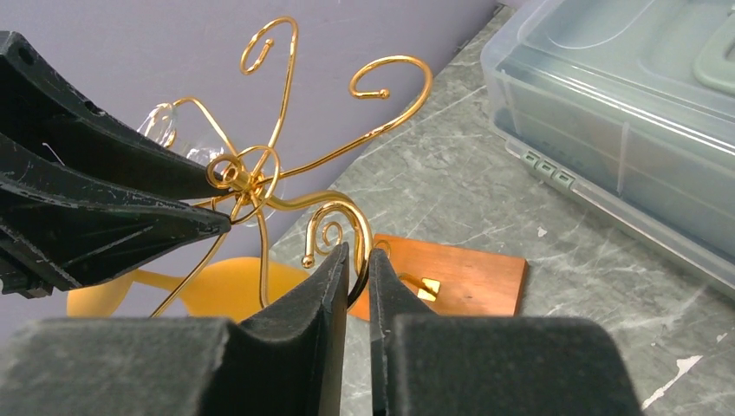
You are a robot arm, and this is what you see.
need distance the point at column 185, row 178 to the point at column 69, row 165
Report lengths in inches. approximately 2.1 in
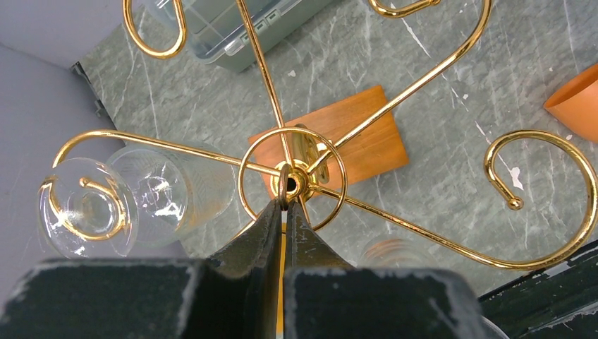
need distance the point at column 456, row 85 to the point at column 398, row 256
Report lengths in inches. approximately 10.3 in
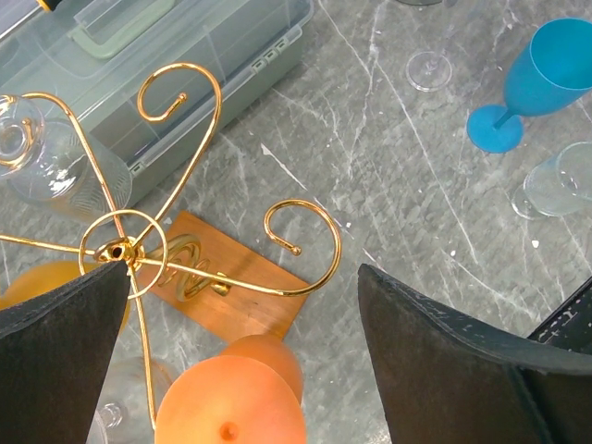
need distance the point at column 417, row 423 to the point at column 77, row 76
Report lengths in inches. approximately 17.2 in
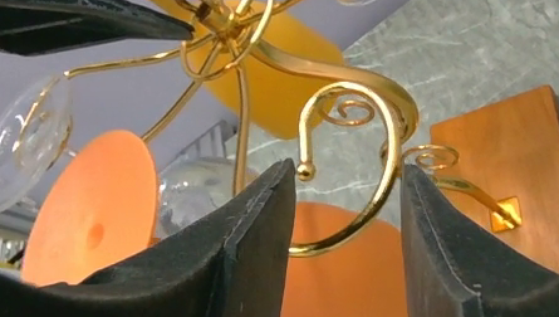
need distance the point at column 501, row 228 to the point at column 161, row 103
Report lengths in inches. approximately 19.1 in
